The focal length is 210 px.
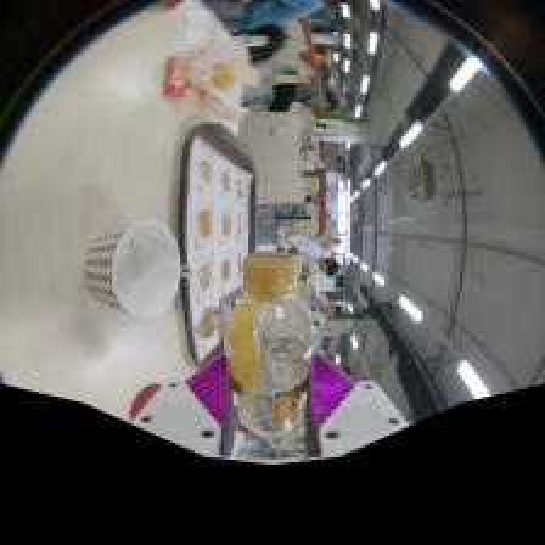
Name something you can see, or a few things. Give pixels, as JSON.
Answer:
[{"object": "clear bottle", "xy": [273, 361]}]

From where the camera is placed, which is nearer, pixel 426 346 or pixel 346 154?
pixel 426 346

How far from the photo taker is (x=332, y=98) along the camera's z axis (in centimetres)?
172.9

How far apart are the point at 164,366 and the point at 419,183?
5178 mm

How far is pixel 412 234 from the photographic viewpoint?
4275 mm

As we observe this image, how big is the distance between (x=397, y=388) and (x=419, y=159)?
17.715ft

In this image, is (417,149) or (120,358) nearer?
(120,358)

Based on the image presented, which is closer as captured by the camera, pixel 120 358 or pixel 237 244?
pixel 120 358

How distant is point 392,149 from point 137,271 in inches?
238.03

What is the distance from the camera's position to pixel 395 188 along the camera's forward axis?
487.3cm

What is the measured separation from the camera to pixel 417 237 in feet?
13.310

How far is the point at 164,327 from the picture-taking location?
0.238 m

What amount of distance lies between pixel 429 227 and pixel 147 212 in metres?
4.857

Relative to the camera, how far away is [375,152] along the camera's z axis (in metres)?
5.390

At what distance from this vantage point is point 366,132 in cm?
495.3

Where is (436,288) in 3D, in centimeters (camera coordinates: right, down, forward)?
(327.6, 34.2, 331.9)

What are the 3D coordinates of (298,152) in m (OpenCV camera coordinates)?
(0.080, -0.397, 0.626)

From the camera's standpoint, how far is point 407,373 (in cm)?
336.3
